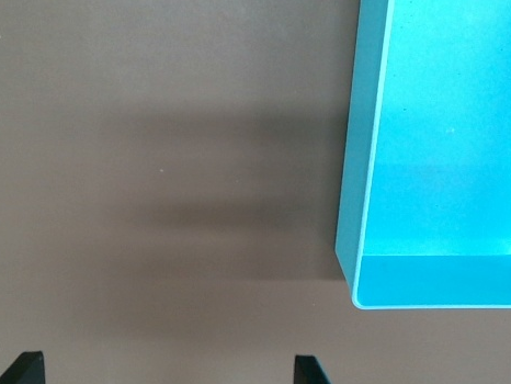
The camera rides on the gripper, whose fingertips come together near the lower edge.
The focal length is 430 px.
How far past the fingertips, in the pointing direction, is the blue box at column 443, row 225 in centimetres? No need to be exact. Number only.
33
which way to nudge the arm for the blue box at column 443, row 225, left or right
right
